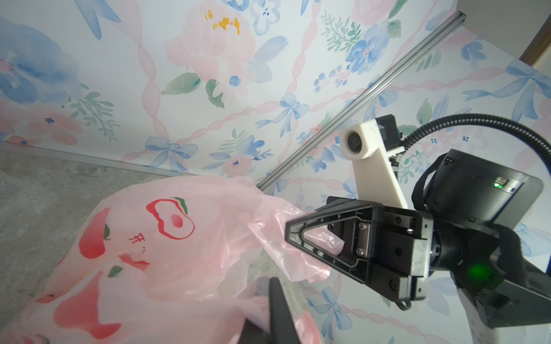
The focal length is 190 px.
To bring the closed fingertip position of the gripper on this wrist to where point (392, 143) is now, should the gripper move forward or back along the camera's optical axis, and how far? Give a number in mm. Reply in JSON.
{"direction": "forward", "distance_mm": 89}

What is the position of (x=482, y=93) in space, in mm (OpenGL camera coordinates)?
(646, 237, -587)

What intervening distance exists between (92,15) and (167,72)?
0.125m

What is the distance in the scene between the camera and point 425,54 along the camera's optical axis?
2.236 ft

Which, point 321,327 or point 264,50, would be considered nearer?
point 264,50

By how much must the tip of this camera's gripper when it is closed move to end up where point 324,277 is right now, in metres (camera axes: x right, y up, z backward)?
(0.052, -0.040, -0.091)

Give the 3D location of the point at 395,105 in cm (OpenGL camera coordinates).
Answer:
(46.6, 24.8, -72.0)

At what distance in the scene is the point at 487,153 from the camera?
56.4 centimetres

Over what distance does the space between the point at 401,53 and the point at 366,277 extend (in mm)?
806

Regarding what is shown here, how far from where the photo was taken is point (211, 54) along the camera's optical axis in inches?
16.51

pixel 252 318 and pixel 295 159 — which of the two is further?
pixel 295 159

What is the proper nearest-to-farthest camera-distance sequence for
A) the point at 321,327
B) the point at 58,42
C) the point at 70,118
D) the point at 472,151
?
the point at 58,42, the point at 70,118, the point at 472,151, the point at 321,327

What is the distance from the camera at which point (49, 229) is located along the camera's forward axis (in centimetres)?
33.2

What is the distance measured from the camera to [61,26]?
0.959ft

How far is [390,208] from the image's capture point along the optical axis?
0.167 metres

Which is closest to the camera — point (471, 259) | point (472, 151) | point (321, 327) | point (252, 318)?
point (252, 318)

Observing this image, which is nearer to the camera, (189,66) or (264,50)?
(189,66)

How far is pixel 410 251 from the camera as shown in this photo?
0.144 metres

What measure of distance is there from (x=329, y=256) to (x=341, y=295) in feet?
2.349

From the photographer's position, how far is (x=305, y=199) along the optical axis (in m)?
0.877

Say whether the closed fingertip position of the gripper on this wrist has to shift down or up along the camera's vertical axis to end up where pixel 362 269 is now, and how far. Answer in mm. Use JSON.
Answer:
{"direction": "down", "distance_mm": 24}

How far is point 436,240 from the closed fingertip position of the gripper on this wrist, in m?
0.191

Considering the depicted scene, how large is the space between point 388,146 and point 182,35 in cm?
40.7

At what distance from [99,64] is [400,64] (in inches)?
34.73

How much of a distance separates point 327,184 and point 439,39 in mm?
599

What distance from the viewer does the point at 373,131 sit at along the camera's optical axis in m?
0.177

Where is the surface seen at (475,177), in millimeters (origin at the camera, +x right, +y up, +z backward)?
(188, 0, -176)
